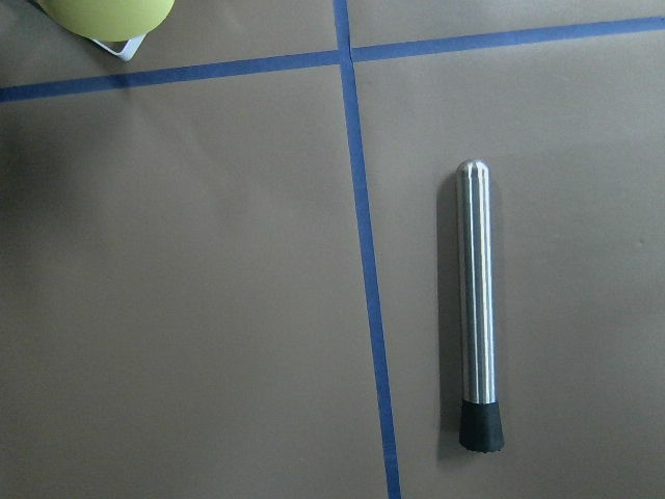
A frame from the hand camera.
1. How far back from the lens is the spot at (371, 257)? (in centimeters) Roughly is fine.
The depth of the spot at (371, 257) is 36 cm.
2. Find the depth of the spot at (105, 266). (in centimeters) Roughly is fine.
In camera coordinates, the spot at (105, 266) has a depth of 35 cm.
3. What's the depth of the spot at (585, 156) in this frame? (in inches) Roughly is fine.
The spot at (585, 156) appears at a camera distance of 14 in.
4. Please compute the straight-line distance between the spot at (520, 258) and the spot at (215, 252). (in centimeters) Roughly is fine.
The 3D distance between the spot at (520, 258) and the spot at (215, 252) comes to 22 cm.
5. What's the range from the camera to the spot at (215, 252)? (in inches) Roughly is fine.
The spot at (215, 252) is at a depth of 14 in.
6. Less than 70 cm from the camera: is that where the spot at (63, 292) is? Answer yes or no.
yes
